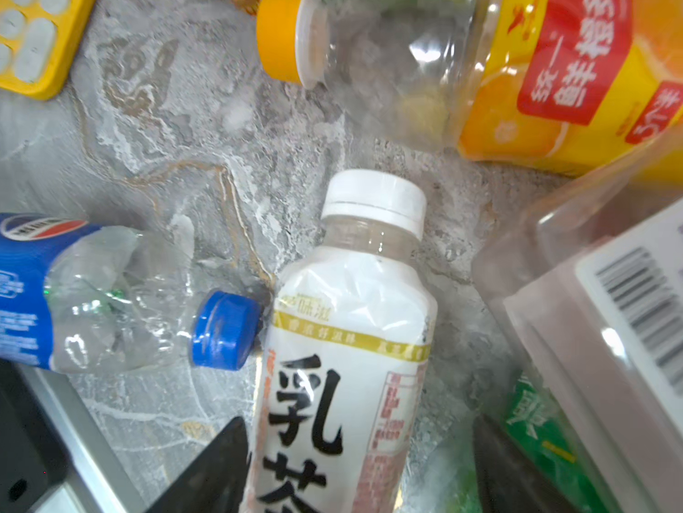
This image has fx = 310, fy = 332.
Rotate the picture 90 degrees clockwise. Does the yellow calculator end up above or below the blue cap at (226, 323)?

Above

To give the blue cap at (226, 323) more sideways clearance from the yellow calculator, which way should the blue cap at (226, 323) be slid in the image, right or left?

Right

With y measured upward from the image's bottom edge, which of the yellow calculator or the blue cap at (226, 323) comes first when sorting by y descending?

The yellow calculator

